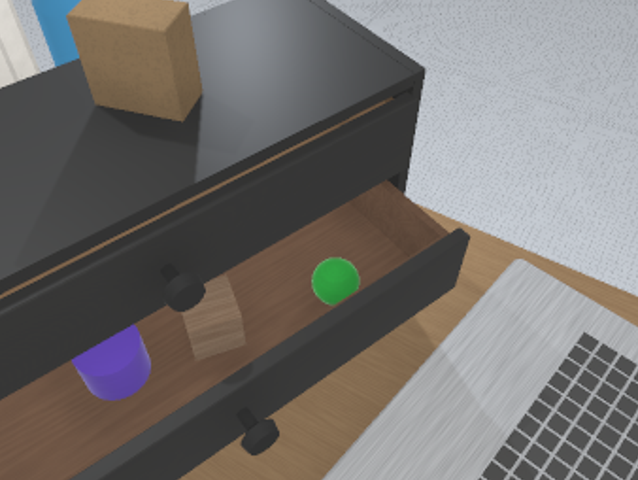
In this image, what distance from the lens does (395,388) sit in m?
0.59

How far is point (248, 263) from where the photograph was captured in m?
0.56

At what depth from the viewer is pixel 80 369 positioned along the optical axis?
0.44 meters

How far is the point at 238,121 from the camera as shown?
1.393 ft

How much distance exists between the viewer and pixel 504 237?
6.306ft

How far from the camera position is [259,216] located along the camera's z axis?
430 mm
